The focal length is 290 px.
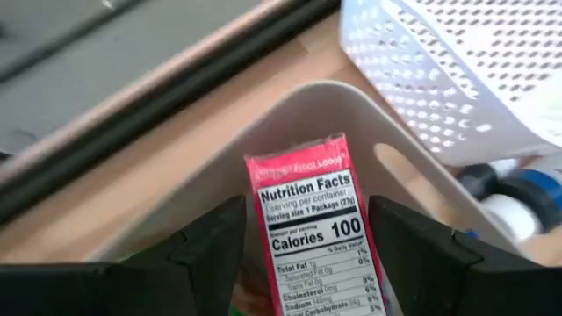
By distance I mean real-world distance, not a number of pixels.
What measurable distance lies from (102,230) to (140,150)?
5.4 centimetres

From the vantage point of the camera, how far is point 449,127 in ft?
0.49

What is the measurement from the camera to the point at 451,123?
0.14 m

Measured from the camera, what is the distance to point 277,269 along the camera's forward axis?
0.10m

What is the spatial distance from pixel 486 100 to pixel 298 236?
9.7 cm

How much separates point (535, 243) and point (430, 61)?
0.14 metres

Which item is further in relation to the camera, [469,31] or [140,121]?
[469,31]

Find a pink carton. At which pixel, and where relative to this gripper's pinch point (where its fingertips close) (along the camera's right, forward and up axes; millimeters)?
(314,225), offset (1, -11, -3)

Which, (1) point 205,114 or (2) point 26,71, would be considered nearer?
(1) point 205,114

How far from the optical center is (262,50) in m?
0.20

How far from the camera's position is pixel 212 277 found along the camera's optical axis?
71mm

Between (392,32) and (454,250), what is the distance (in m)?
0.12

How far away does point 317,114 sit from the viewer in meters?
0.13

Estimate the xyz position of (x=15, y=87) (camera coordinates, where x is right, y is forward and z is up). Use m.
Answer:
(-1.015, 1.068, 0.278)

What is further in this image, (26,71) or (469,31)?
(26,71)

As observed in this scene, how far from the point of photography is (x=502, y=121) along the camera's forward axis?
0.12m

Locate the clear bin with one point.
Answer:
[304, 114]

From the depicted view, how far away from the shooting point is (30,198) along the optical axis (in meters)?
0.17

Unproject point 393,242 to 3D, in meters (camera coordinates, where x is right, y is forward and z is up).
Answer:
(0.034, 0.087, -0.025)
